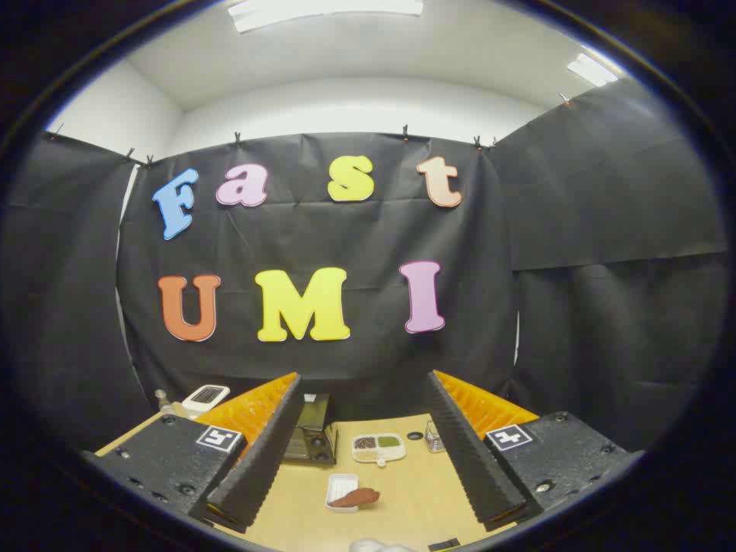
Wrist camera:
The toaster oven at <311, 431> or point <506, 246>, which one's closer?
Answer: The toaster oven at <311, 431> is the nearer one.
From the camera's point of view, is the scale at <206, 396> more than 0.3 metres away? Answer yes or no.
Answer: yes
Tell me the distance between the toaster oven at <311, 431> and the divided dish at <379, 448>.
Answer: Straight line: 0.268 metres.
Depth of point <338, 214> from the viewer?
Answer: 0.934 metres from the camera.
Does the divided dish at <379, 448> appear deeper in the image than point <216, 381>? Answer yes or no.
Answer: no
Distance between point <506, 246> and the scale at <206, 396> please
Answer: Roughly 1.394 metres in a straight line.
camera to point <403, 396> distance pls
Answer: The camera is 0.863 metres from point <403, 396>.
Which is closer to where the photo was taken from, point <161, 222> or point <555, 363>?
Answer: It looks like point <555, 363> is nearer.
